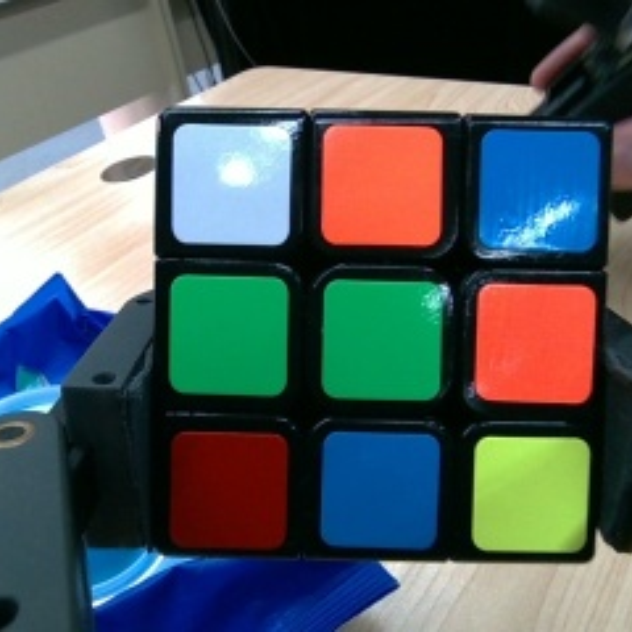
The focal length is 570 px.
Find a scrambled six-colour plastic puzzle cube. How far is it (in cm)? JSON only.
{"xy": [380, 240], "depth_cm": 7.9}
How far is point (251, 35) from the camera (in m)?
1.313
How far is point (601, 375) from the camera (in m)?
0.078
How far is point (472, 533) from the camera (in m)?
0.079
